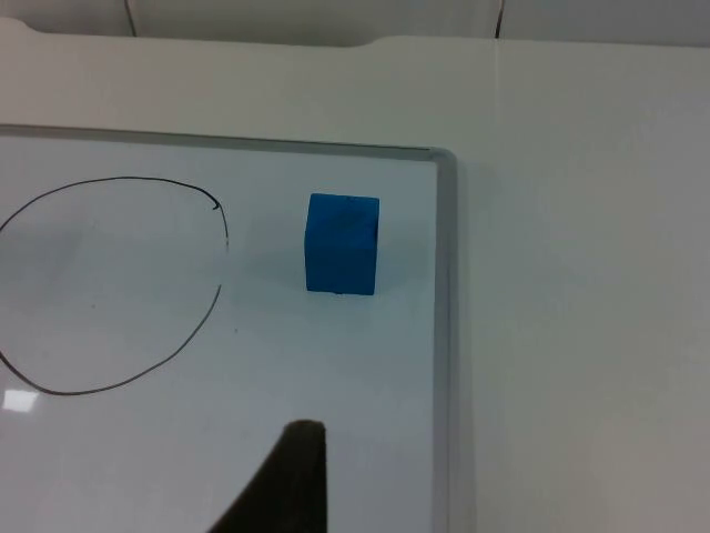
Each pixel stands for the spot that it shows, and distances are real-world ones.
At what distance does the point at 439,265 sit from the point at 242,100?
27.1cm

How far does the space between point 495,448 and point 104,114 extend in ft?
1.493

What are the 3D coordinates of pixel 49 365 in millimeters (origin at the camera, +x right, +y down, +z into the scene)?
(-195, 51, 438)

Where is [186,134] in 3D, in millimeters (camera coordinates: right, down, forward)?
(-147, -133, 597)

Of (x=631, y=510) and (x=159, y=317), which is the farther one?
(x=159, y=317)

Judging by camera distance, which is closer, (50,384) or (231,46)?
(50,384)

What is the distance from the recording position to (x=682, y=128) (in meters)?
0.613

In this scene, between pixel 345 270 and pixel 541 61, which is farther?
pixel 541 61

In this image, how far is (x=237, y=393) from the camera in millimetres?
424

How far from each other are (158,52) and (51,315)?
342 mm

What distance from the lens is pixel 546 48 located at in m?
0.700

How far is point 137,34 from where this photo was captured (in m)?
0.757

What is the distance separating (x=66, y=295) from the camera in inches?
18.75

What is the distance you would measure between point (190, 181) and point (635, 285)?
35.3 centimetres

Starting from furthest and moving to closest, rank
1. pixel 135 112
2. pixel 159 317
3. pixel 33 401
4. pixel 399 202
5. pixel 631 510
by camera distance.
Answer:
pixel 135 112
pixel 399 202
pixel 159 317
pixel 33 401
pixel 631 510

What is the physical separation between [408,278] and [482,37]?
1.210 ft

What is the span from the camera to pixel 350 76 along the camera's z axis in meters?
0.667

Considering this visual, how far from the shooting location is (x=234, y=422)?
411mm

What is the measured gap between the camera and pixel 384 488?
38.3cm

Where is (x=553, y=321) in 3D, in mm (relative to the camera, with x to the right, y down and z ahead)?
(137, 24, 467)

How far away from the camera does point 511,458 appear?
0.399 meters

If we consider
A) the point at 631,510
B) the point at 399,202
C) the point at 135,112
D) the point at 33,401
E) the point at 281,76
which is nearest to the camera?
the point at 631,510

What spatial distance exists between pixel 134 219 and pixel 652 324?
15.23 inches
